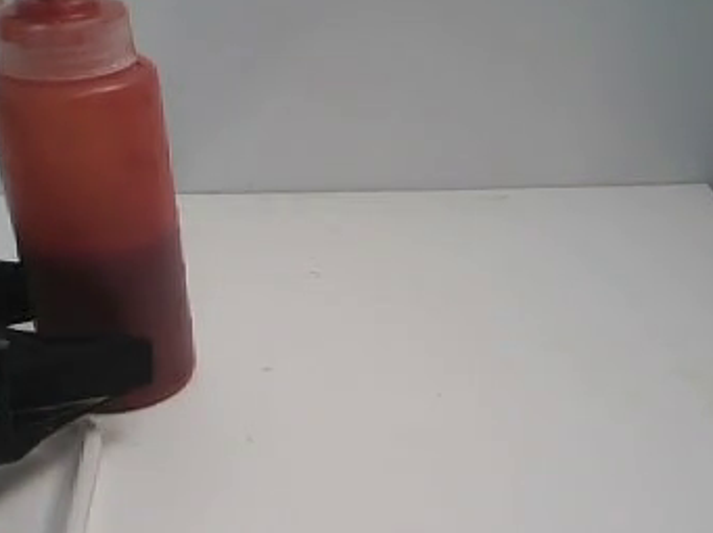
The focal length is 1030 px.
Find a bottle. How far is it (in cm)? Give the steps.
Position in the image: (72, 97)
Edges: (9, 200), (170, 163)
Span in pixels = sqrt((170 - 9)^2 + (200 - 163)^2) = 165 px
Real span: about 6.9 cm
Depth = focal length * real span / span in pixels = 1030 * 6.9 / 165 = 43.1 cm
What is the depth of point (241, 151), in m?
0.687
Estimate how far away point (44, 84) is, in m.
0.413
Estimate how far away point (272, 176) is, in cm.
69.8
